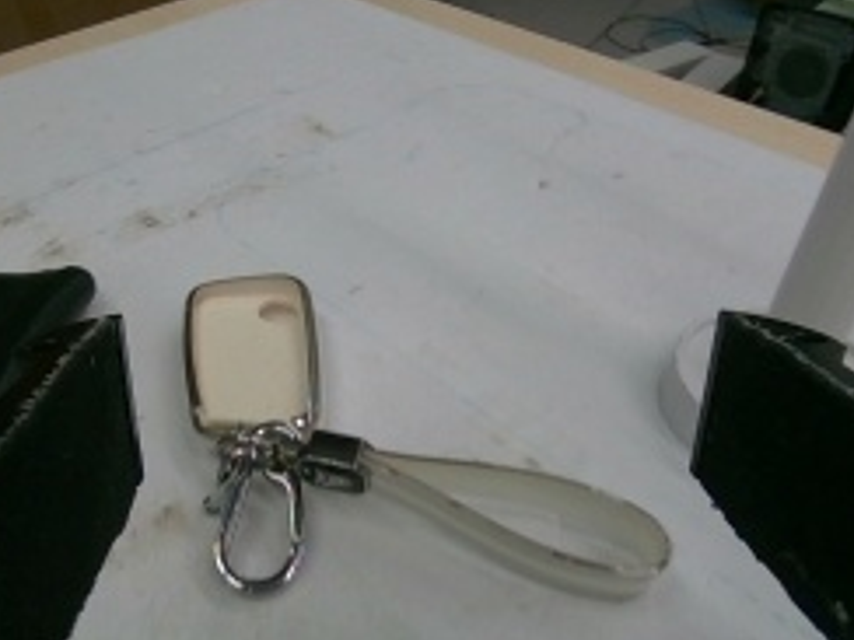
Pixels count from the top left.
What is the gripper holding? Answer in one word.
Nothing

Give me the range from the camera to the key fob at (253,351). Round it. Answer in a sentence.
The key fob at (253,351) sits about 23cm away.

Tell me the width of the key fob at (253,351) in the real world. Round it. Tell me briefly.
roughly 4cm

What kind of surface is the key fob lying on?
A stained white tabletop

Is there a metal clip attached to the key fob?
Yes, there is.

